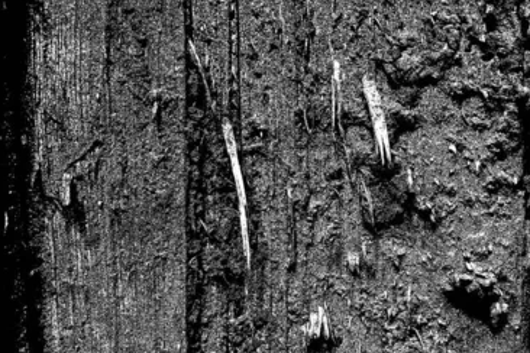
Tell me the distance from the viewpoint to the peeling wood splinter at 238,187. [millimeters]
The camera is 947 millimeters from the peeling wood splinter at 238,187.
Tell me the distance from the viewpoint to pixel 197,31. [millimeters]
The camera is 941 millimeters from pixel 197,31.
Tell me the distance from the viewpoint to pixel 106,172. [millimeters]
The camera is 943 millimeters from pixel 106,172.
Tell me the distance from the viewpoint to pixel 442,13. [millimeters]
The camera is 949 millimeters from pixel 442,13.
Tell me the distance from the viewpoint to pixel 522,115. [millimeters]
The camera is 954 millimeters from pixel 522,115.
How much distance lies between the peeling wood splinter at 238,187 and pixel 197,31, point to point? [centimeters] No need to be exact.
Looks like 12 centimeters.
